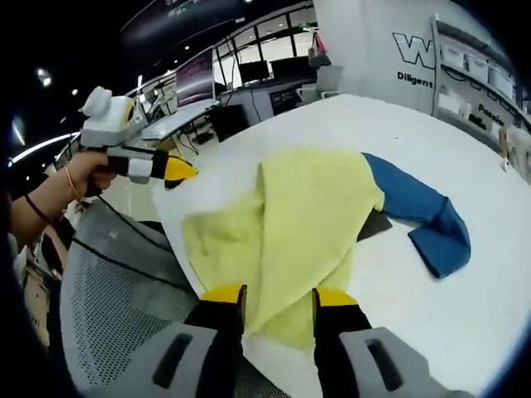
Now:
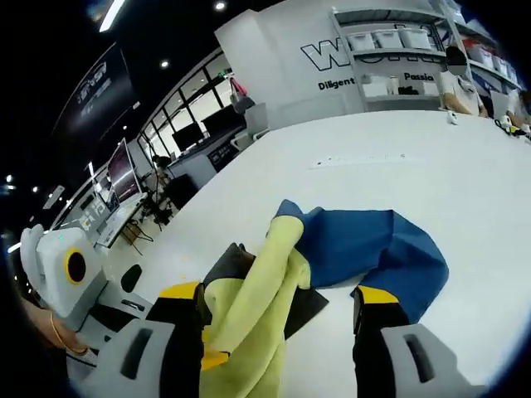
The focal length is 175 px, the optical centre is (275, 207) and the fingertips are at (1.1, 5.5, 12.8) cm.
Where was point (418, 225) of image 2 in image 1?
[460, 216]
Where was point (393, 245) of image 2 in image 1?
[444, 215]
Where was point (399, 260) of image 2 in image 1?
[445, 226]
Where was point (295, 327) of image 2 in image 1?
[365, 236]
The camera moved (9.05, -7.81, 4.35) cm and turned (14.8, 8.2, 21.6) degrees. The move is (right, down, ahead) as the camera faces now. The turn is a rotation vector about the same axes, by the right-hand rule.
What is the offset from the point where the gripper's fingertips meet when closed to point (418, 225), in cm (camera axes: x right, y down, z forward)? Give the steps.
In image 1: (460, 216)
Lens distortion: too large to triangulate
Estimated depth ≈ 19.7 cm
Right of the camera ≈ 21.4 cm
Down from the camera ≈ 2.7 cm
Offset = (right, down, depth) − fingertips = (21.4, 2.7, 19.7) − (1.1, 5.5, 12.8) = (20.3, -2.8, 6.9) cm
Between the fingers? no
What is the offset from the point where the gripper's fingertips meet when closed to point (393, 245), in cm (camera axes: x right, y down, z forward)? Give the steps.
In image 1: (444, 215)
Lens distortion: too large to triangulate
Estimated depth ≈ 17.3 cm
Right of the camera ≈ 14.2 cm
Down from the camera ≈ 4.7 cm
Offset = (right, down, depth) − fingertips = (14.2, 4.7, 17.3) − (1.1, 5.5, 12.8) = (13.1, -0.8, 4.5) cm
Between the fingers? no
